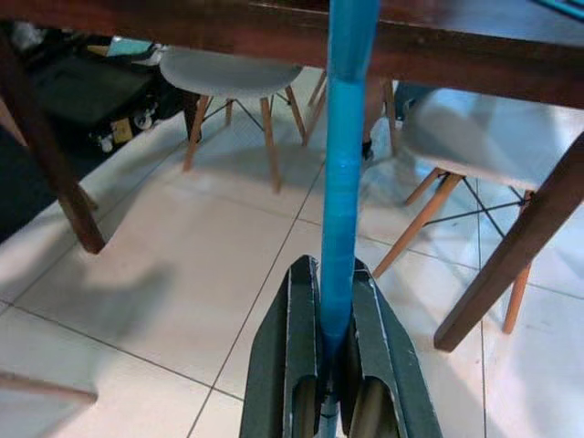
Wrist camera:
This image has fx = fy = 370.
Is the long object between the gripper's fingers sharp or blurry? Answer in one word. Blurry
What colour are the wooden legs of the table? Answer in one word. Brown
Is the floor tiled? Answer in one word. Yes
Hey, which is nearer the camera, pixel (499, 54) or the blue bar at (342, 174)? the blue bar at (342, 174)
